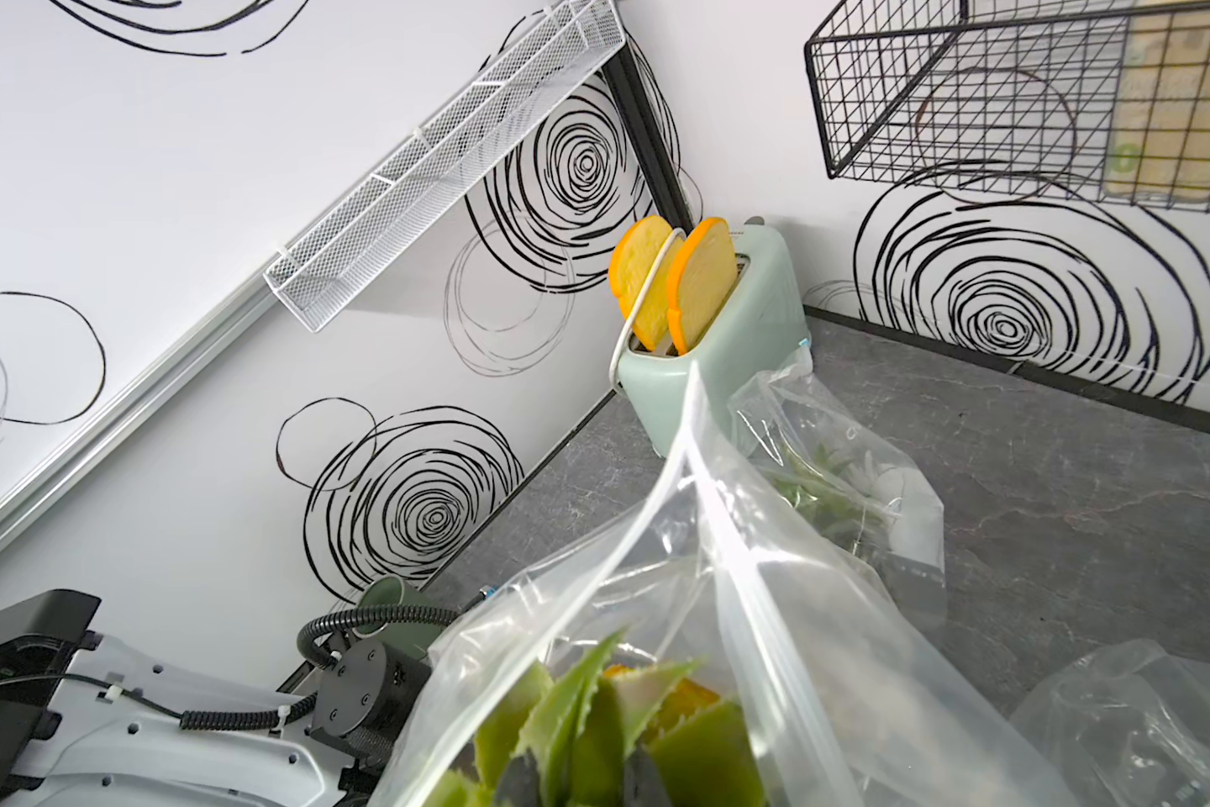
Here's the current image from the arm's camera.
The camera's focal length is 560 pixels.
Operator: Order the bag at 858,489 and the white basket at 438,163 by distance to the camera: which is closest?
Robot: The bag is closer.
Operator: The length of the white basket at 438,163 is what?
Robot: Roughly 0.457 m.
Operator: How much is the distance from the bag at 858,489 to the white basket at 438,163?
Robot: It's about 0.512 m.
